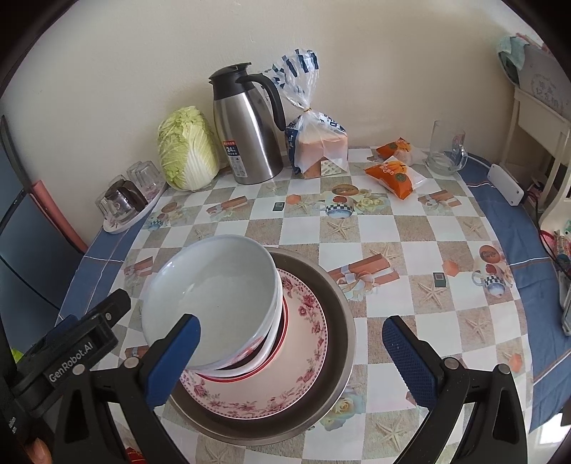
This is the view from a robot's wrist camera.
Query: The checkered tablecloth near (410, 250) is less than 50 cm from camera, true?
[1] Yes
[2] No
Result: [1] Yes
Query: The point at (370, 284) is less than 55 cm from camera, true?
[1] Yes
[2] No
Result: [1] Yes
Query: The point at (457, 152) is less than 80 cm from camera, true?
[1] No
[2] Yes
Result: [2] Yes
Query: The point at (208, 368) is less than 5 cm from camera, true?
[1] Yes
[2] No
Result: [2] No
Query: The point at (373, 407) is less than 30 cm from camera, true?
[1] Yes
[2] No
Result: [1] Yes
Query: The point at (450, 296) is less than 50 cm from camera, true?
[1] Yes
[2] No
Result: [1] Yes
